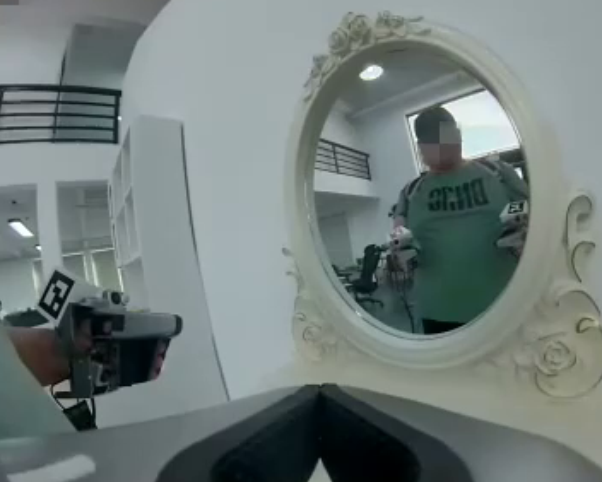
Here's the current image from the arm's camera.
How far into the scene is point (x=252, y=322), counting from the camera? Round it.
0.85m, roughly.

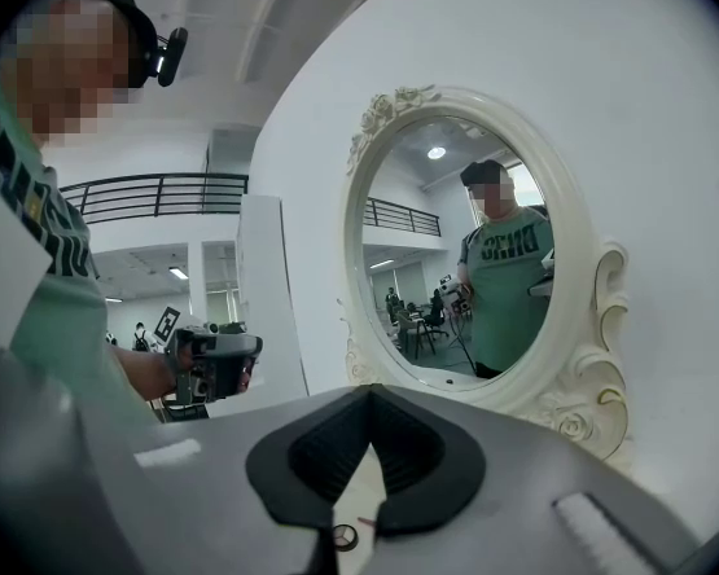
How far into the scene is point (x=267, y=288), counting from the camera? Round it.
1.10m, roughly.

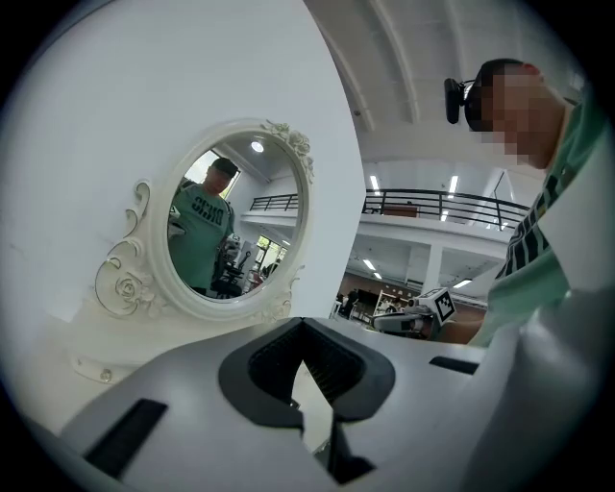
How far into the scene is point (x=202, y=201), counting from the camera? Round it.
0.33m, roughly.

